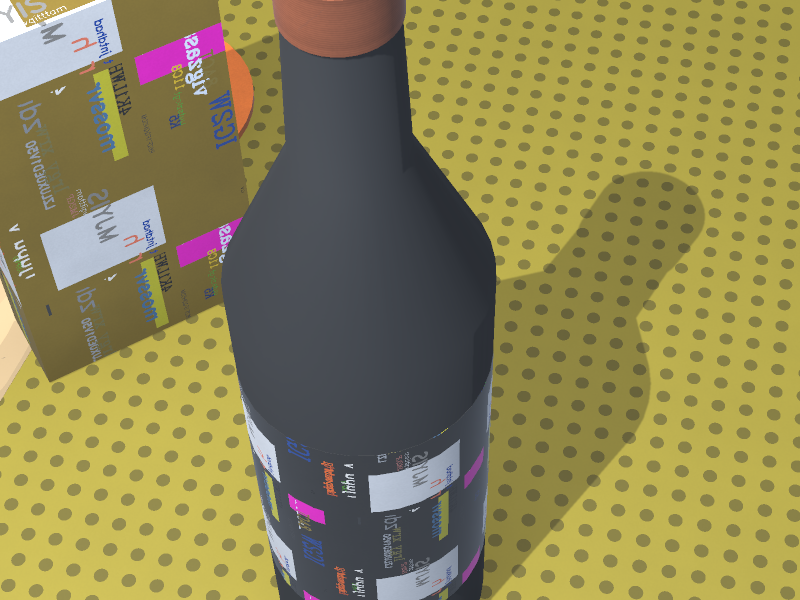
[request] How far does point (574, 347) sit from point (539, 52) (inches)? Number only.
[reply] 7
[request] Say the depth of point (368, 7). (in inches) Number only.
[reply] 14
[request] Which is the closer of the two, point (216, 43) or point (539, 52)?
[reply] point (216, 43)
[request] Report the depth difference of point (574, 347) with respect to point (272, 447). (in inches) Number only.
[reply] 7
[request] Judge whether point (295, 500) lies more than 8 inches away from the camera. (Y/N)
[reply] Y
